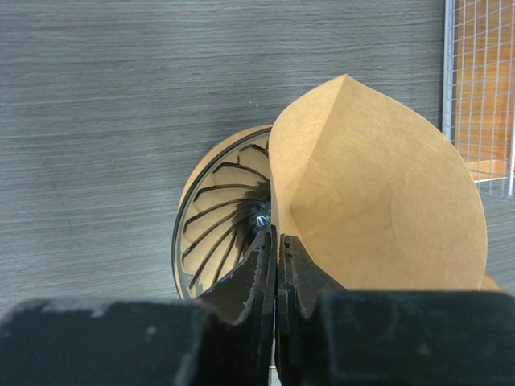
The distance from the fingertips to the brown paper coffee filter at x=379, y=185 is 5 cm.
